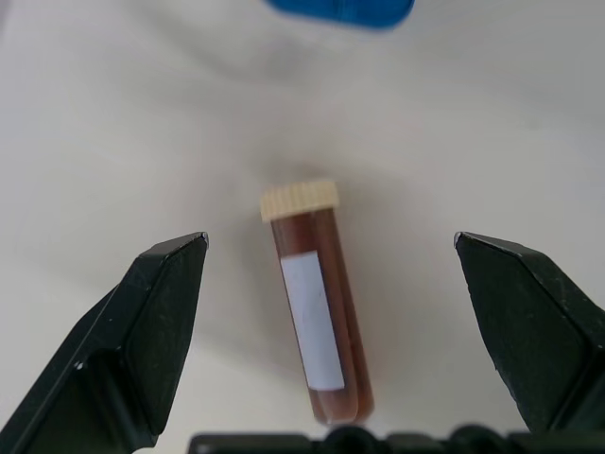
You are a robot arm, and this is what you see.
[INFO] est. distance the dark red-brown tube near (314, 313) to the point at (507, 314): 3.1 in
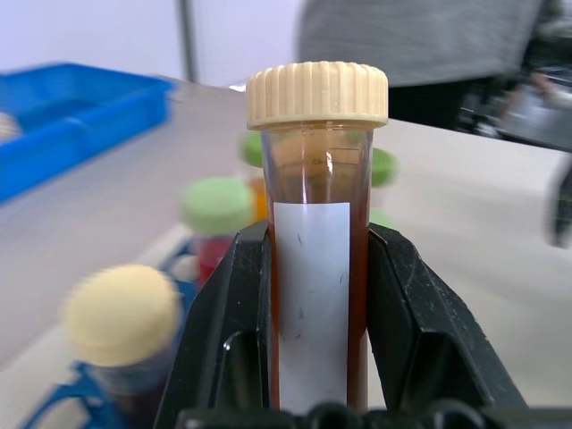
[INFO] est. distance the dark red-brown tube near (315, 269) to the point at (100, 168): 16.5 in
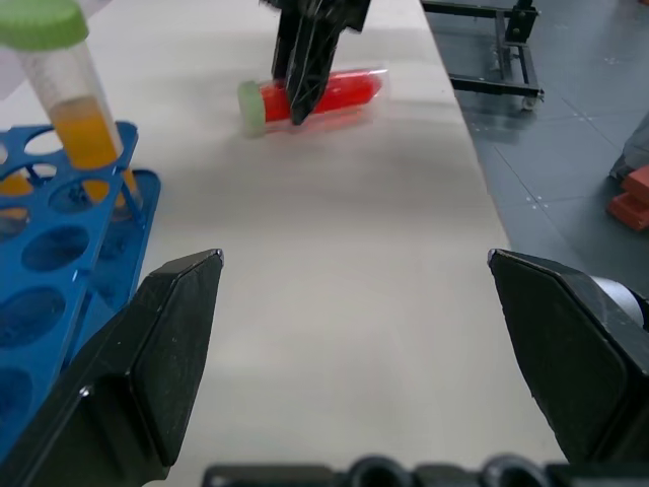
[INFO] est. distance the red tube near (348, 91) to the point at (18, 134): 8.6 in
